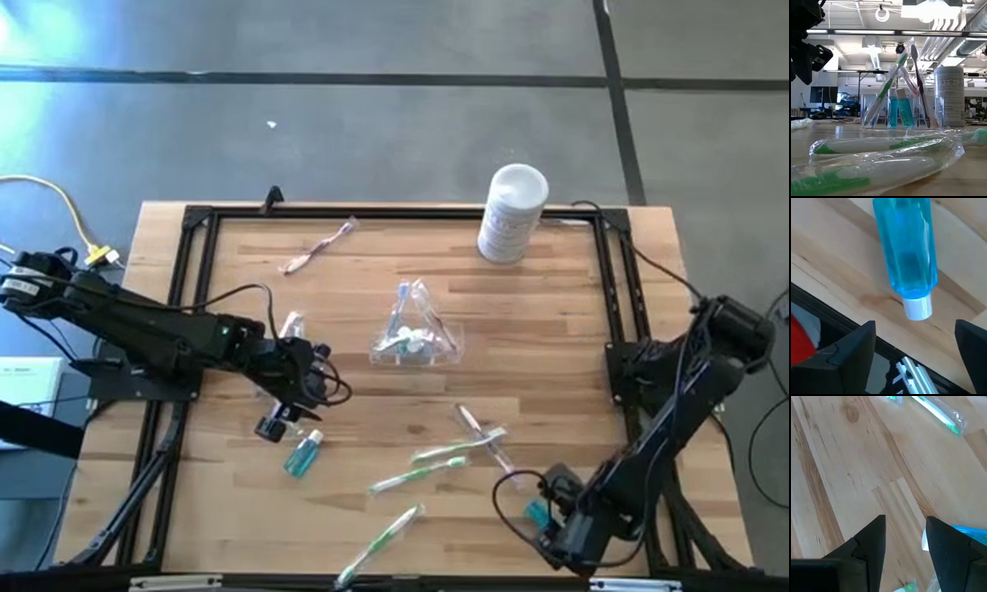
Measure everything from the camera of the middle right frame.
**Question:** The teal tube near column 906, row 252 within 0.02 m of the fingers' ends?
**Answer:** no

